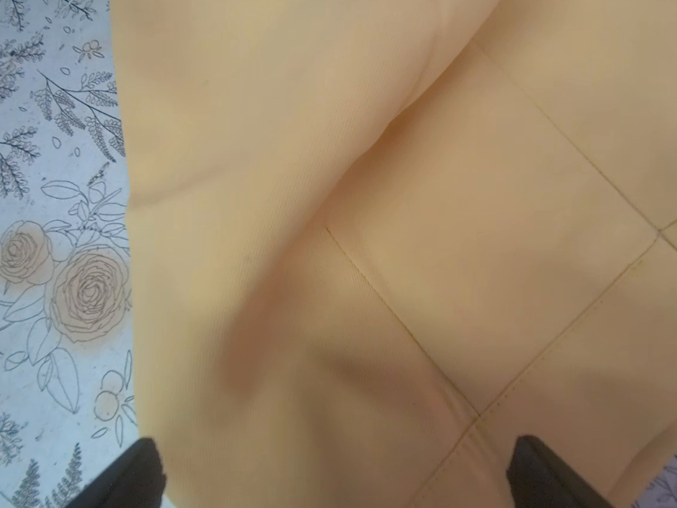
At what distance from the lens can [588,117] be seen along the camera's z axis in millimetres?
153

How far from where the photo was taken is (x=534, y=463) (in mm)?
88

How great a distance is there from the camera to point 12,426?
0.164 m

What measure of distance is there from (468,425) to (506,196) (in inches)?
3.10

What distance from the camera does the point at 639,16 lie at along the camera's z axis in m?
0.158

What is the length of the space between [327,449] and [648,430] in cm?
10.6

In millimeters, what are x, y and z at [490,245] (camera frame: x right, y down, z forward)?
(57, -3, 150)

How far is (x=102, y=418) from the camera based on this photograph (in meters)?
0.159

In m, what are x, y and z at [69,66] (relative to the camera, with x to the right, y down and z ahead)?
(-0.137, -0.089, 0.198)

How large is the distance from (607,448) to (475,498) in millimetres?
46

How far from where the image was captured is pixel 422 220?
0.504 feet

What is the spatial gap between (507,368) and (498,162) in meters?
0.072

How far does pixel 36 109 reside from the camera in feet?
0.642

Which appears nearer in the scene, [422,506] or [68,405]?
[422,506]

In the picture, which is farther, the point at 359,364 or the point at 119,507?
the point at 359,364

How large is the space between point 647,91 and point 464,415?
0.443ft

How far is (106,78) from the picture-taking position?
0.193m

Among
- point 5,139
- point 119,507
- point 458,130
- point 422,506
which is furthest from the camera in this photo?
point 5,139

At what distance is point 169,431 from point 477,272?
0.415 feet

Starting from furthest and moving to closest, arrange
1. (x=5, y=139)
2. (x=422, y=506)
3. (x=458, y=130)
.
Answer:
(x=5, y=139) → (x=458, y=130) → (x=422, y=506)

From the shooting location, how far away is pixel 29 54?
0.669 ft

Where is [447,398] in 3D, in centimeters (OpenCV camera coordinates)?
(3.8, 4.7, 14.2)

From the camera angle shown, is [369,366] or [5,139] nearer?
[369,366]
